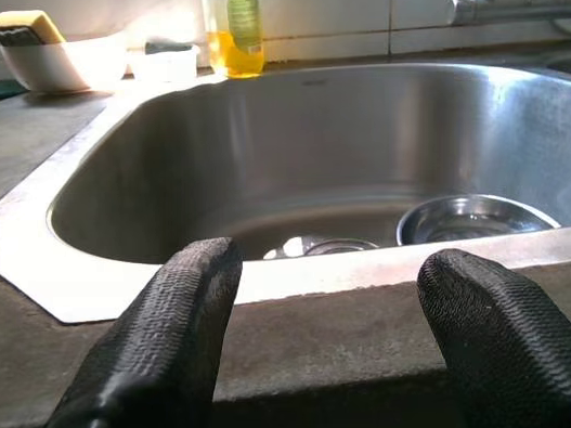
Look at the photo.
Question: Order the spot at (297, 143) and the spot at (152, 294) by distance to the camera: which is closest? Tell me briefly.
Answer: The spot at (152, 294) sits closer.

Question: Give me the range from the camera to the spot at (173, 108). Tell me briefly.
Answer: Depth: 500 mm.

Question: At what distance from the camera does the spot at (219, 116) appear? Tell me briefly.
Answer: About 546 mm.

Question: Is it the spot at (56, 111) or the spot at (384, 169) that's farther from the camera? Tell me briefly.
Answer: That would be the spot at (384, 169).

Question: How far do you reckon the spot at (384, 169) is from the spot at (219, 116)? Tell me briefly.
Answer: I get 235 mm.

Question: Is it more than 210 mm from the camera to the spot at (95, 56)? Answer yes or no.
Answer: yes

